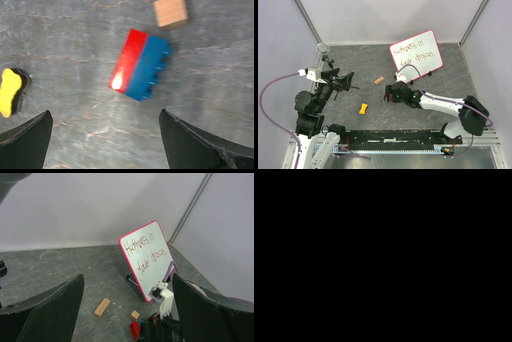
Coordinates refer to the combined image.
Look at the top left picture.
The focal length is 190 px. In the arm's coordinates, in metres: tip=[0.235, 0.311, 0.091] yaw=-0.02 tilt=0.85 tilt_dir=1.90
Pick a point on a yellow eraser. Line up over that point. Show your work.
Yellow eraser: at (12, 91)
Spot straight below the gripper: (131, 101)
Gap right in the image ≈ -0.170 m
Gap up in the image ≈ 0.009 m
Image right, in the arm's axes = (cos(yaw), sin(yaw)) = (cos(-0.02), sin(-0.02)) = (1.000, -0.020)
Image up, in the arm's axes = (-sin(yaw), cos(yaw)) = (0.020, 1.000)
Move = gap right * image right + gap up * image up = -0.170 * (1.000, -0.020) + 0.009 * (0.020, 1.000) = (-0.170, 0.012) m
Goal = tip + move = (0.235, 0.311) + (-0.170, 0.012) = (0.065, 0.323) m
Length of the move = sqrt((-0.170)^2 + 0.012^2) = 0.170 m
Already lined up (within 0.02 m)? 0.170 >= 0.02, so no
